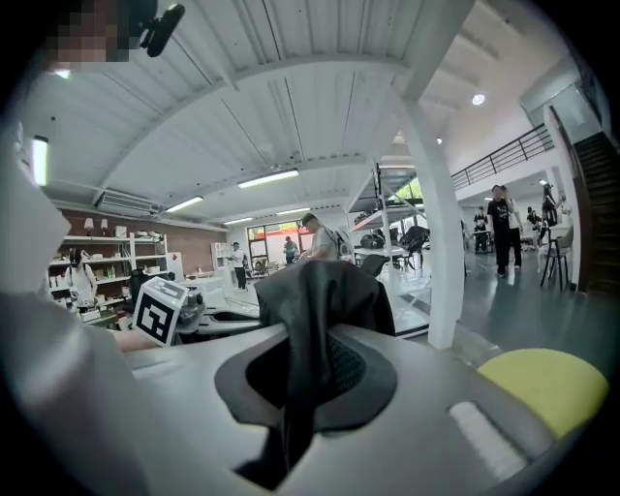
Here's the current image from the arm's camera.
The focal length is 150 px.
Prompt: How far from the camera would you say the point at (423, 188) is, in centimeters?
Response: 112.5 cm

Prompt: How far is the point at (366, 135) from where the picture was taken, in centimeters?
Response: 196.6 cm

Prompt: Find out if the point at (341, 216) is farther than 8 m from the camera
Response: no

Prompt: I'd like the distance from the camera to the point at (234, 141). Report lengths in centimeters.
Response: 177.0 cm

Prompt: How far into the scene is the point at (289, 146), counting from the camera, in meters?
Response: 2.139 m

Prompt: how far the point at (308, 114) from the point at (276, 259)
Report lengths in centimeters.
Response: 389.5 cm

